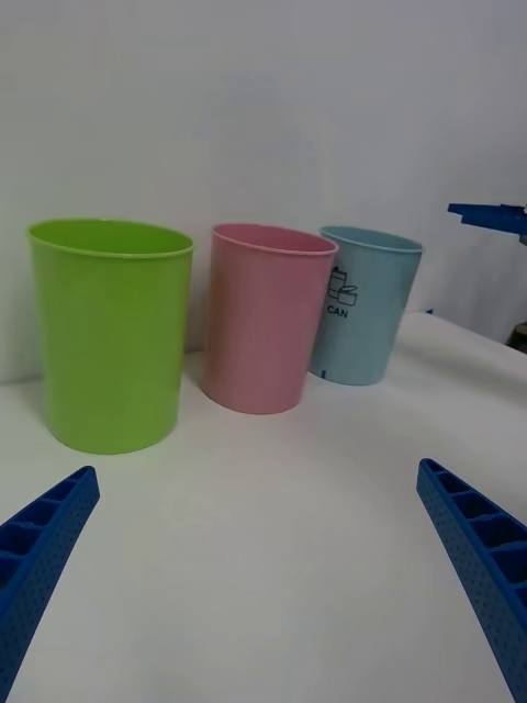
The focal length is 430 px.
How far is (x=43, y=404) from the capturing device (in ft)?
1.650

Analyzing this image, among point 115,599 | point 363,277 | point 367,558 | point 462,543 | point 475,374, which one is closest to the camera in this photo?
point 462,543

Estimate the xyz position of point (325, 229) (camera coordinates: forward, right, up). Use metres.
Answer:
(0.680, 0.100, 0.197)

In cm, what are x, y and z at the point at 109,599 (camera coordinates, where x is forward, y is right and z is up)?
(31.0, -11.1, -17.8)

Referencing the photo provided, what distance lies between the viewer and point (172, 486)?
1.381 feet

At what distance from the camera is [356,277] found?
586 mm

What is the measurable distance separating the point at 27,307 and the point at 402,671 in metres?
0.513

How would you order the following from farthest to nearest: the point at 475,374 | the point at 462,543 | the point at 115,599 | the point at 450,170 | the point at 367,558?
the point at 450,170
the point at 475,374
the point at 367,558
the point at 115,599
the point at 462,543

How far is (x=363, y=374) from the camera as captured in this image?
64.7 centimetres

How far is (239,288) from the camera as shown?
48.1cm

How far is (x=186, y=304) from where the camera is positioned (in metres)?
0.439

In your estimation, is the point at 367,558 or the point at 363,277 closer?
the point at 367,558

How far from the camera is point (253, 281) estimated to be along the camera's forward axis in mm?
471

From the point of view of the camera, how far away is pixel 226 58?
0.517 meters

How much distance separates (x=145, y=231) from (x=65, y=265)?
144 mm

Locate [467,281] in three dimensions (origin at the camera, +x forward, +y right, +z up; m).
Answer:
(1.096, 0.524, 0.184)

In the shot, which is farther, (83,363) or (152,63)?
(152,63)

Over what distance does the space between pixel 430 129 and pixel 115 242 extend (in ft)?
2.077

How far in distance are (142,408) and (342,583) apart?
0.245 metres

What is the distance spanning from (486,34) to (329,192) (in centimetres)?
42.0

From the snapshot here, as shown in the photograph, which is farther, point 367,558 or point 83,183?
point 83,183

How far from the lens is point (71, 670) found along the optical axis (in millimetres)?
268

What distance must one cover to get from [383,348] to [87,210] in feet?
1.435
